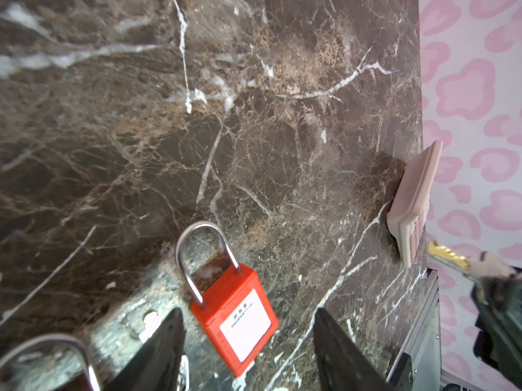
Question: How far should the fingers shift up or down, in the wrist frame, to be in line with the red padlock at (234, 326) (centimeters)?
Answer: down by 3.0 centimeters

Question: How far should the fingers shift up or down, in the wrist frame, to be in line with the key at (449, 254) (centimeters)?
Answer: up by 1.7 centimeters

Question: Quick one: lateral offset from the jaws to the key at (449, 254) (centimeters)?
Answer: right by 9.7 centimeters

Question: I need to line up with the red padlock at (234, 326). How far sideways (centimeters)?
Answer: left by 0.6 centimeters

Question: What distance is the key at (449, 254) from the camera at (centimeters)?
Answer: approx. 10.4 centimeters

